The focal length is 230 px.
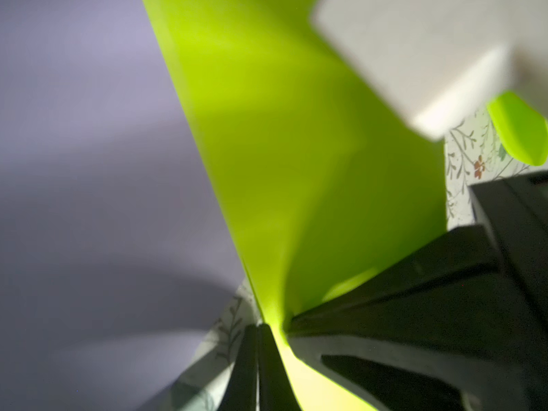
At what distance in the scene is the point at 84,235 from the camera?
62 mm

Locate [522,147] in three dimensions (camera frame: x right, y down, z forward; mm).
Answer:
(205, -45, 207)

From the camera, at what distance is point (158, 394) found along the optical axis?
0.078m

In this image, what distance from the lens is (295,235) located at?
0.097 m

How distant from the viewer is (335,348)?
8.5 centimetres

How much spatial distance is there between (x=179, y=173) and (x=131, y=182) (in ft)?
0.048

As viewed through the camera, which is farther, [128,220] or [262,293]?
[262,293]

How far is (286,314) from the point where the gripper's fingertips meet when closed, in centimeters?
1.5

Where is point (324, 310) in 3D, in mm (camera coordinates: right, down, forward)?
(19, 37, 90)

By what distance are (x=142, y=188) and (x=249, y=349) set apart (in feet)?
0.202

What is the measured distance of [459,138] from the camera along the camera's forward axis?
17.6 cm

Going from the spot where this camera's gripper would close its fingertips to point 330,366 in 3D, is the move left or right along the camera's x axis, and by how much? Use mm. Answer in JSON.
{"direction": "right", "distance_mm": 29}

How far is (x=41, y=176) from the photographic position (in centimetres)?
5.6

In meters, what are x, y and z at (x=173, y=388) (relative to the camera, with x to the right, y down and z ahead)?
(-0.037, 0.062, 0.081)

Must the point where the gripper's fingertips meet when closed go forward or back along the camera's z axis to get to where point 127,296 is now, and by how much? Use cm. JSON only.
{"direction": "back", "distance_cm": 2.5}

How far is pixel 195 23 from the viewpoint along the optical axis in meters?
0.066

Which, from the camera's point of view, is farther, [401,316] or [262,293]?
[262,293]

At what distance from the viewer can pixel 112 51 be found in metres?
0.060

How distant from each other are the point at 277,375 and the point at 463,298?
56 mm

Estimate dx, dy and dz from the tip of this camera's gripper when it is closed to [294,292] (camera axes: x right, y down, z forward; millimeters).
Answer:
(16, -15, 5)

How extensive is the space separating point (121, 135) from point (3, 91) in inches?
0.99

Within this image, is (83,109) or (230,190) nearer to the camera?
(83,109)

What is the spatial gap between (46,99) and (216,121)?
4.4 centimetres

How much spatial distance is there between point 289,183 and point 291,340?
0.059 metres

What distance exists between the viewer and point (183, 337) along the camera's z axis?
0.081 m
